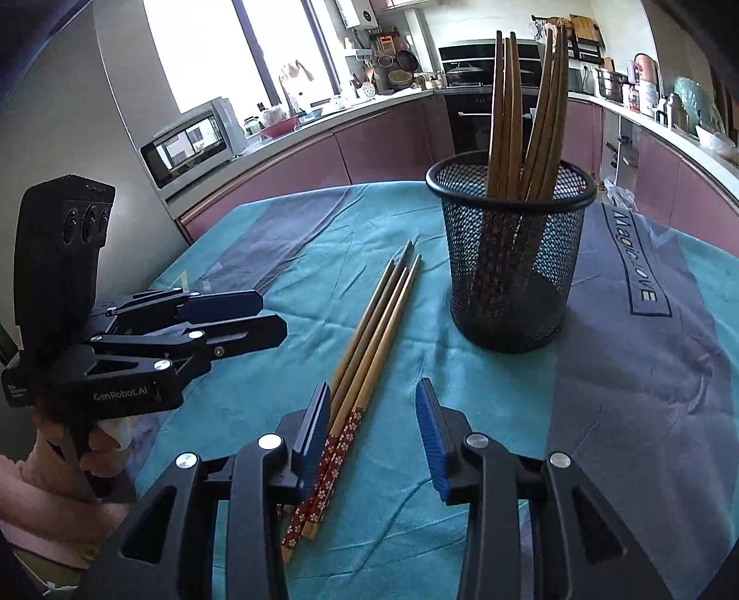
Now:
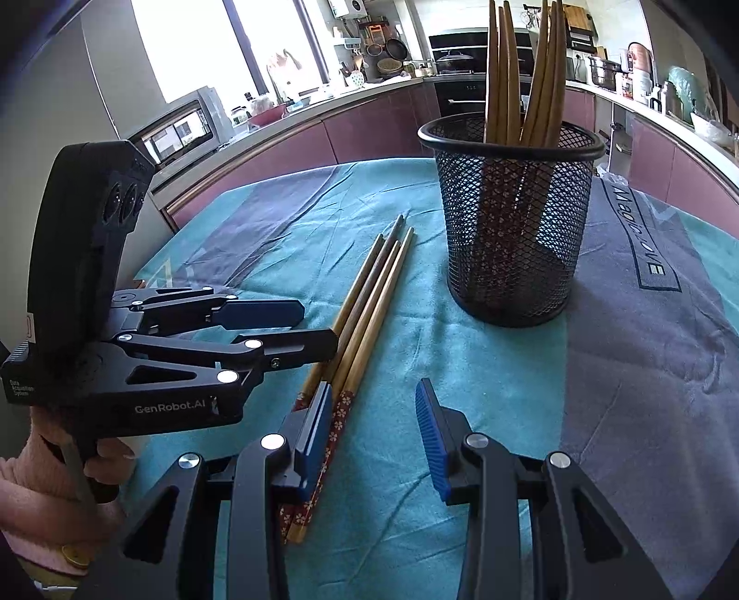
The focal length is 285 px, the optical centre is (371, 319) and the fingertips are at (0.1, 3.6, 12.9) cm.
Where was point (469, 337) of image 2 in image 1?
[467, 361]
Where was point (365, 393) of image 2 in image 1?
[374, 409]
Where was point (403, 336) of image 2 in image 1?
[409, 359]
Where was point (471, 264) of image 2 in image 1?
[471, 294]
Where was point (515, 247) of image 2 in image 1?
[512, 280]
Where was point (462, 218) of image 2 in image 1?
[464, 258]
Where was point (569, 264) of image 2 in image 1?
[562, 295]
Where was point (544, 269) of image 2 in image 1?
[537, 300]
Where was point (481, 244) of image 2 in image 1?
[480, 276]
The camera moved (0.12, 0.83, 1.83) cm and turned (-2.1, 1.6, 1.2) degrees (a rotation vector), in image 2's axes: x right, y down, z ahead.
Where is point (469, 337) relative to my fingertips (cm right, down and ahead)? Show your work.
Match in image 1: (467, 361)
Lens distortion: too large to triangulate
Depth ~ 14.5 cm
Right of the camera ~ 5.2 cm
Down from the camera ~ 0.9 cm
Offset = (right, down, depth) - fingertips = (5.2, 0.9, 14.5) - (0.1, 3.6, 12.9) = (5.1, -2.7, 1.6) cm
Between the fingers? no
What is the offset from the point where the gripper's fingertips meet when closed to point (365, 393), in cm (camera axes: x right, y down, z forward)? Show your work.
Match in image 1: (374, 409)
Lens distortion: small
Without the rotation = (374, 409) rotated by (2.1, -1.6, -1.2) degrees = (368, 398)
Disparity in y = 398 - 393 = 5 px, too small to triangulate
Depth ~ 14.0 cm
Right of the camera = (x - centre x) * depth / focal length = (365 - 371) * 14.0 / 285 = -0.3 cm
Down from the camera = (y - centre y) * depth / focal length = (393 - 319) * 14.0 / 285 = 3.6 cm
Offset = (right, down, depth) - fingertips = (-0.3, 3.6, 14.0) - (0.1, 3.6, 12.9) = (-0.4, 0.0, 1.1) cm
Between the fingers? maybe
